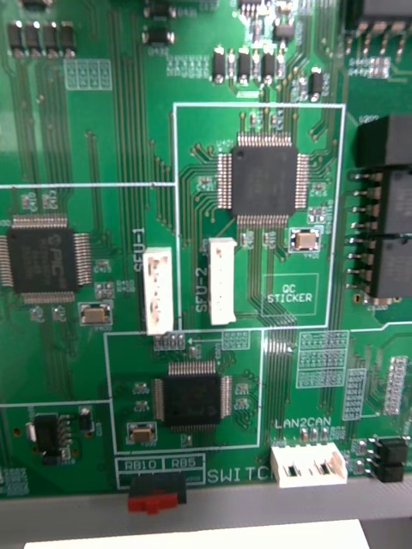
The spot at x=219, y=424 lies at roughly 6 centimeters from the camera.
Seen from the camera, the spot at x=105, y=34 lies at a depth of 4 centimeters.
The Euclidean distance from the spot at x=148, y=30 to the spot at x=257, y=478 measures 8 centimeters.
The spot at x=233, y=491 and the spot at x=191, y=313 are 4 centimeters apart.
